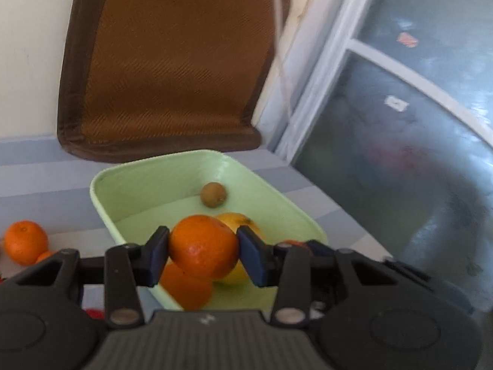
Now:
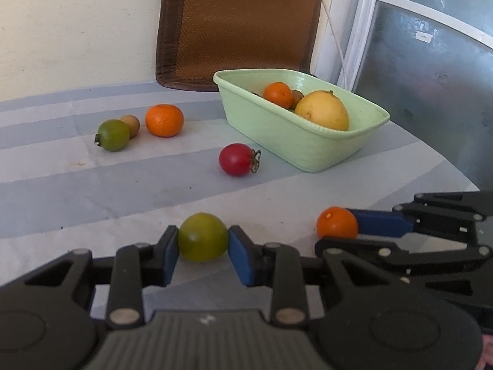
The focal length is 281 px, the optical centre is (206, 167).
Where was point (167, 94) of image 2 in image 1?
[60, 166]
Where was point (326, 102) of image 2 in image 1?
hidden
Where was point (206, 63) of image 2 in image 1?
[119, 118]
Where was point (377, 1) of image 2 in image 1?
[347, 50]
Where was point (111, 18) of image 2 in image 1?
[7, 60]
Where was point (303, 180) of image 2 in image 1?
hidden
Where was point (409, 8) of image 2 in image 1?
[385, 65]
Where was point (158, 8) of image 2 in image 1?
[64, 48]
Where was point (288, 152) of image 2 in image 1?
hidden
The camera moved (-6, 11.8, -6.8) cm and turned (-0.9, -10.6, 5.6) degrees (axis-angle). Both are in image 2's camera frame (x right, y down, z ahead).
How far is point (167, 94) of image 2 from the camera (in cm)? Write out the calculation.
Same point in image 1: (60, 166)
Lens distortion: too large to triangulate
Estimated depth ≈ 40.2 cm
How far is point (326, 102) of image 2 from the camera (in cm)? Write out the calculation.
Same point in image 1: hidden, so can't triangulate
Estimated depth ≈ 27.2 cm
